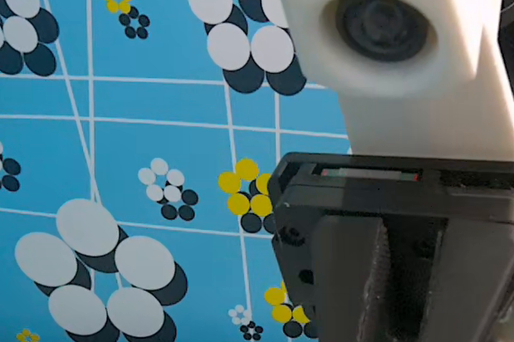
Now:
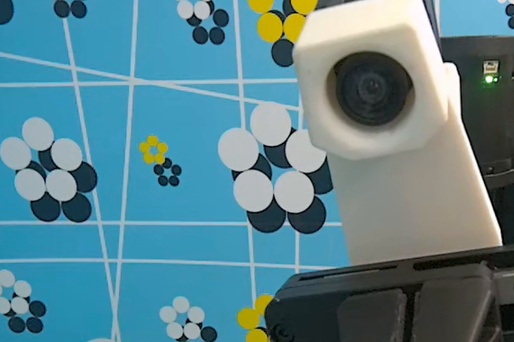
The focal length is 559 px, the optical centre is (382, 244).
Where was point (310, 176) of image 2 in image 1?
[289, 31]
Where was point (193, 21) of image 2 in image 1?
out of view
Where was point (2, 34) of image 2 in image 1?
out of view
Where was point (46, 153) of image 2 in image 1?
out of view
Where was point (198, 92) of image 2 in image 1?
out of view
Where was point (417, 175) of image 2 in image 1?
moved
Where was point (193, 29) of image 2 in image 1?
out of view
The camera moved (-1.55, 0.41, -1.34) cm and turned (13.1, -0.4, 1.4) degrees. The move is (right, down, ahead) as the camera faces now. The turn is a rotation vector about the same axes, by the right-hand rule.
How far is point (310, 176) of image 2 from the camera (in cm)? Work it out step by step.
Same point in image 1: (289, 31)
Lens distortion: small, but non-square pixels can throw off triangulation
Estimated depth: about 65.4 cm
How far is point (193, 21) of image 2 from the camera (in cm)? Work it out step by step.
Same point in image 1: out of view, so can't triangulate
Estimated depth: about 60.1 cm
